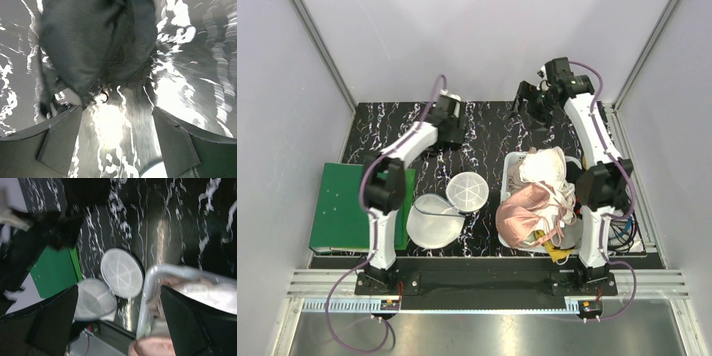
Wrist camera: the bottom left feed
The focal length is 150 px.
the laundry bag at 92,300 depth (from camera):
56 cm
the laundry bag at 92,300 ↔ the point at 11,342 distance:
51 cm
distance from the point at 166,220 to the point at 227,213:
11 cm
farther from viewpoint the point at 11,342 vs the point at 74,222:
the point at 74,222
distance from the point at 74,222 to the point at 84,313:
34 cm
